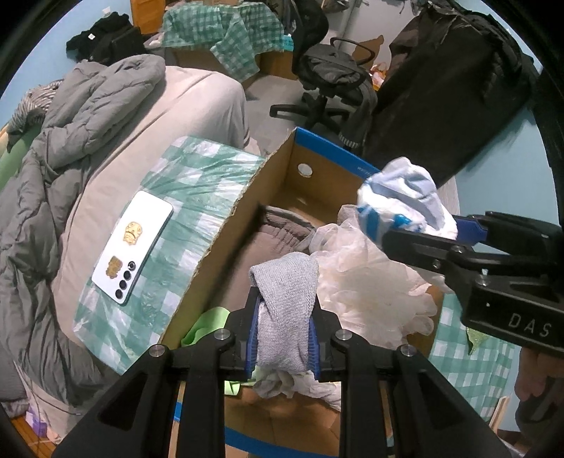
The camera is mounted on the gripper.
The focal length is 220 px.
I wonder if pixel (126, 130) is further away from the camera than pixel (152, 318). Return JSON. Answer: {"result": true}
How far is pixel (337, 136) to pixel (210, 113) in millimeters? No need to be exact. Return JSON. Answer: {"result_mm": 913}
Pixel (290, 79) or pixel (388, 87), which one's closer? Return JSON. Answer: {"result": "pixel (388, 87)"}
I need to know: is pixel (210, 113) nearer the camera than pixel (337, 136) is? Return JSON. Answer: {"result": true}
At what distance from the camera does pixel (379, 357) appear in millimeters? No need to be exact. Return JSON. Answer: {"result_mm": 69}
